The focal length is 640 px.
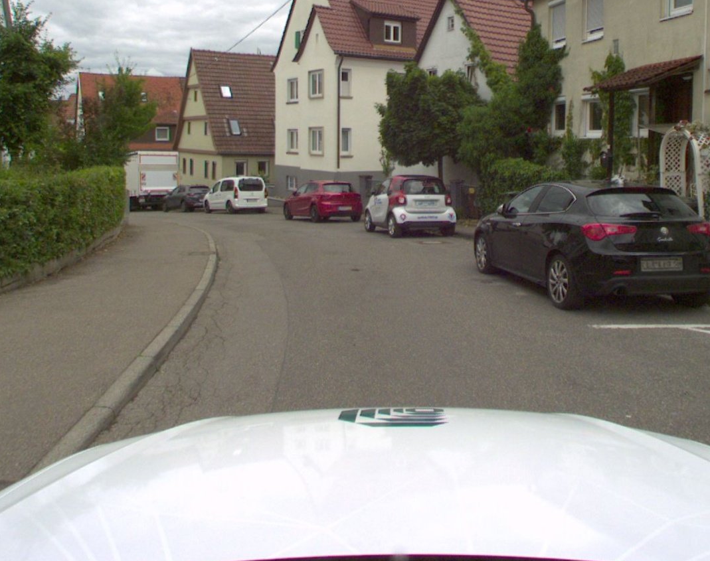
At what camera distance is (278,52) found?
36429 millimetres

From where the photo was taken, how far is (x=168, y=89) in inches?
2422

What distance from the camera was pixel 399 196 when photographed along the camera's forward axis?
15.7 m

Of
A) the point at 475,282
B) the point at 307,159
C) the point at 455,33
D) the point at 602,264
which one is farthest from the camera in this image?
the point at 307,159

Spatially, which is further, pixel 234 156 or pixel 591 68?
pixel 234 156

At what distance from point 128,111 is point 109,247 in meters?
6.95

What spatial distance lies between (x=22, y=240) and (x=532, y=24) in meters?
14.7

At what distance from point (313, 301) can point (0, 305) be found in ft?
10.6

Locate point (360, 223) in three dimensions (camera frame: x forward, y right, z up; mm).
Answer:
(20684, 225, 1820)

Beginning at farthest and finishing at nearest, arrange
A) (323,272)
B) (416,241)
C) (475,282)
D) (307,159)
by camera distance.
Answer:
(307,159), (416,241), (323,272), (475,282)

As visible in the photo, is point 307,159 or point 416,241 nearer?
point 416,241

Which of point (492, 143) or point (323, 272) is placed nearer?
point (323, 272)

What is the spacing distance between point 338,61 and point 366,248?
19.4 meters

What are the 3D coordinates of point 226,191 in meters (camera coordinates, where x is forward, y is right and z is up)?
(30.83, -6.06, 4.23)

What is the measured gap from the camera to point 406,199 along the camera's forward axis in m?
15.6

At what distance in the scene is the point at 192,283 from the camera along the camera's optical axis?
8634 millimetres

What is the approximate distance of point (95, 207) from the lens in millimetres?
11448

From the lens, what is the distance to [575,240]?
6986mm

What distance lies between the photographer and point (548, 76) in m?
16.6

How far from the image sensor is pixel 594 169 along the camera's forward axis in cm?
1351

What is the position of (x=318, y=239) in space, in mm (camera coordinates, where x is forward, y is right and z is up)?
(15388, -840, 989)

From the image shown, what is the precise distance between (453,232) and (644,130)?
200 inches

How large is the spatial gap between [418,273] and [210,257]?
3.94 metres
